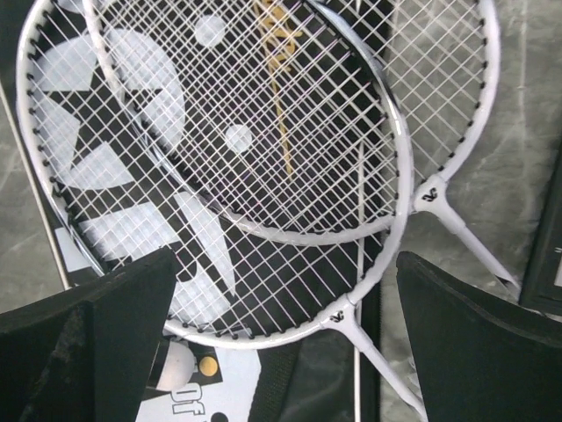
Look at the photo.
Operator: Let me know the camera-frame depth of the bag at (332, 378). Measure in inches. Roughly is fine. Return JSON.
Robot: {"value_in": 9}
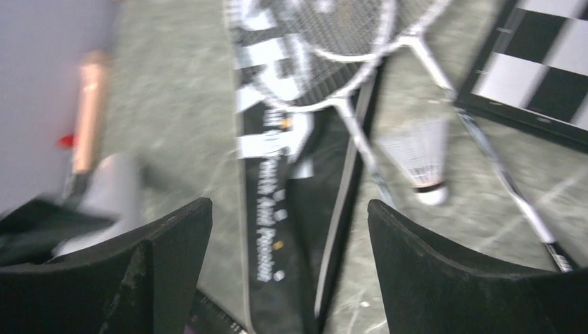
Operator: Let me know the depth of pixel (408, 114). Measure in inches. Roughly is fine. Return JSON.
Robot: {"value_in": 12}
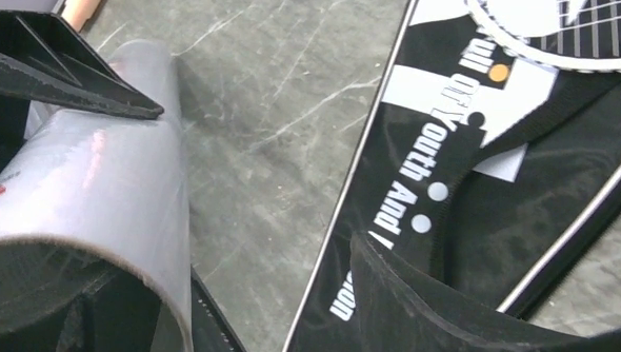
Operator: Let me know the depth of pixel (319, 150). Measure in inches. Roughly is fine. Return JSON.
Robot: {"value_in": 15}
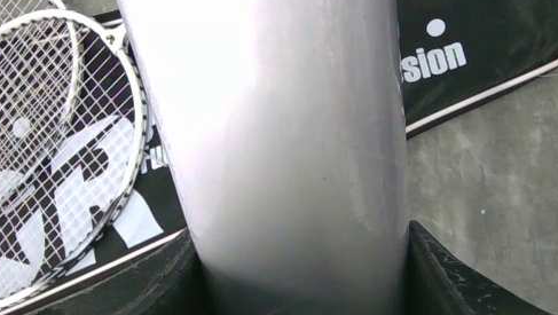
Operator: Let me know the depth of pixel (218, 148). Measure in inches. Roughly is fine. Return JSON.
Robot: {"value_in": 4}
